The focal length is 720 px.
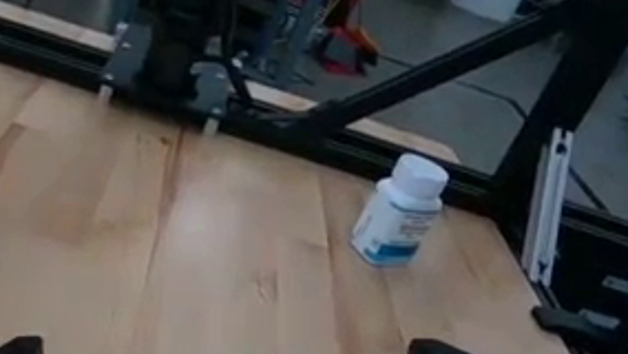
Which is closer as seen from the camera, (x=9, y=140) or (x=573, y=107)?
(x=9, y=140)

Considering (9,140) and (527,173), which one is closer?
(9,140)

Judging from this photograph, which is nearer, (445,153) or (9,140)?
(9,140)

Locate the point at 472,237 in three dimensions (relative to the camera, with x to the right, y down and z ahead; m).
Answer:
(0.146, 0.060, 0.722)

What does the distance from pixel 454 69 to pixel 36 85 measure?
390 mm

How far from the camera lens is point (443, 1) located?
5.745m

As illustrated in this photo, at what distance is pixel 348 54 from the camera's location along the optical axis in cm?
382.9

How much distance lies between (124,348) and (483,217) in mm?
478

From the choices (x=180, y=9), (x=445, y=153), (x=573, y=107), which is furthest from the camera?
(x=445, y=153)

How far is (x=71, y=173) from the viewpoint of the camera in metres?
0.536

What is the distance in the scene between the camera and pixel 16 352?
0.091m

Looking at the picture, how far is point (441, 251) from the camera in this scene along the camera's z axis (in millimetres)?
669

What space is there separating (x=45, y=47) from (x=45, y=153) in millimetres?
203

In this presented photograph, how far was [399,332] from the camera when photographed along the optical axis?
0.521 metres

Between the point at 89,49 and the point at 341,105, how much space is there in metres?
0.265

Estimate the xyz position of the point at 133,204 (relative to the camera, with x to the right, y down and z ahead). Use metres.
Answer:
(-0.137, 0.020, 0.532)

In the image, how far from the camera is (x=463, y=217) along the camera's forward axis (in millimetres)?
760

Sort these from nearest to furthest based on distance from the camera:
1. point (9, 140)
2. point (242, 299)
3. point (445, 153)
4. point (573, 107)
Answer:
point (242, 299)
point (9, 140)
point (573, 107)
point (445, 153)

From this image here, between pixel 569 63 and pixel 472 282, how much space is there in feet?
0.738

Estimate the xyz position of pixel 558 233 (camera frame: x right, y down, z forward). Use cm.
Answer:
(23.8, 5.9, 77.1)

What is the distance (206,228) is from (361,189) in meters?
0.221

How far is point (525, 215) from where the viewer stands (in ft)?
2.472

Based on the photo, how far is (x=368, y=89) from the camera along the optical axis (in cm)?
72.5
